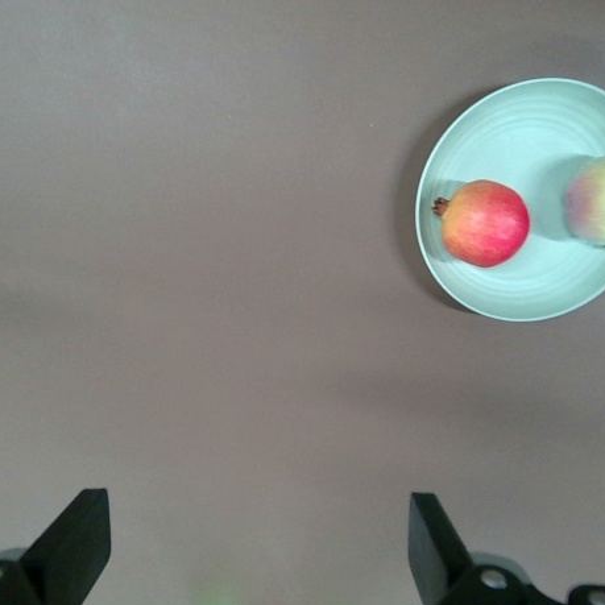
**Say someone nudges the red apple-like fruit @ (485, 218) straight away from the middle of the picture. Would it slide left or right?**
right

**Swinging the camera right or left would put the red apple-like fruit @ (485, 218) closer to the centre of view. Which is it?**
right

